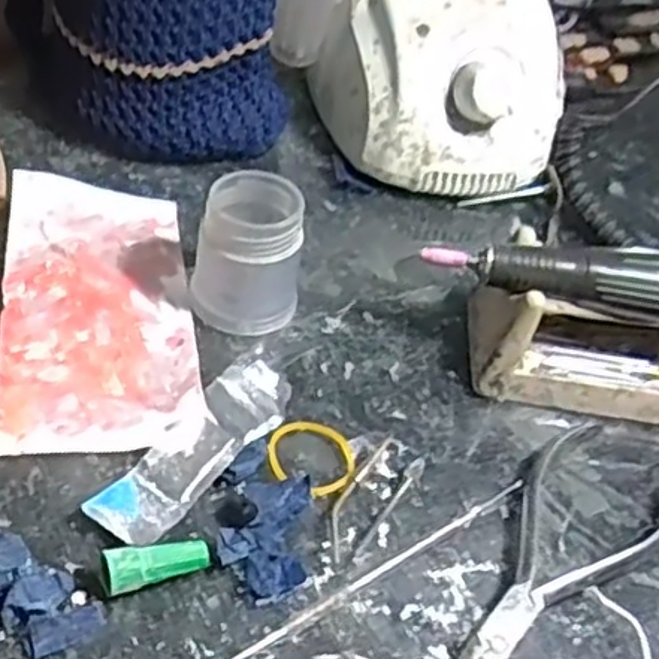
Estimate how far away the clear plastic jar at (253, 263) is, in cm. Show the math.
Endpoints: (257, 169), (239, 336)
Physical span ≈ 6.7 cm
Apparent span = √((257 − 239)² + (336 − 169)²) = 168 px
Focal length ≈ 890 px
Distance = focal length × physical span / apparent span = 890 × 6.7 / 168 = 35.5 cm
